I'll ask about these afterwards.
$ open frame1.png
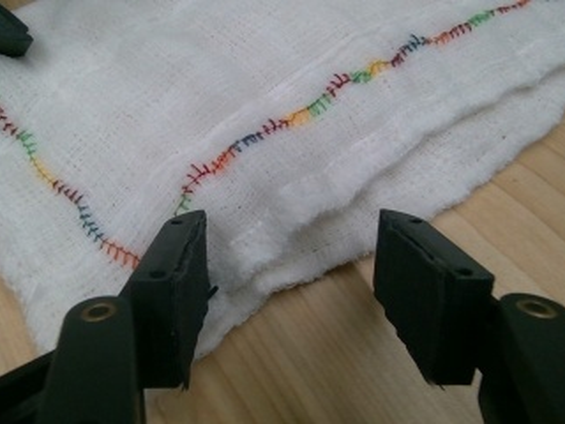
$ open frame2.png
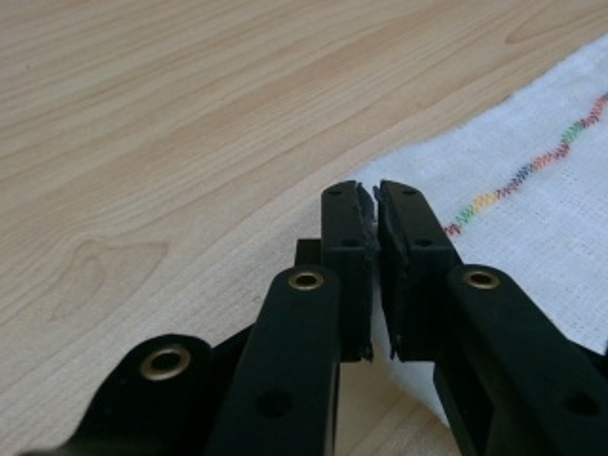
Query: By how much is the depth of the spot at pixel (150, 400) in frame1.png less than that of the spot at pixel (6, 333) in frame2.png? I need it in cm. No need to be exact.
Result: 3cm
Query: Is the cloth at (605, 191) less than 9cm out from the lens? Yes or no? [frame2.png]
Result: no
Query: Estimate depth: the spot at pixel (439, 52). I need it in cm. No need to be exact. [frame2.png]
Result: around 18cm
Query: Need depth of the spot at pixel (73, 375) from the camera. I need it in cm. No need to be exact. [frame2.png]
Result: around 12cm
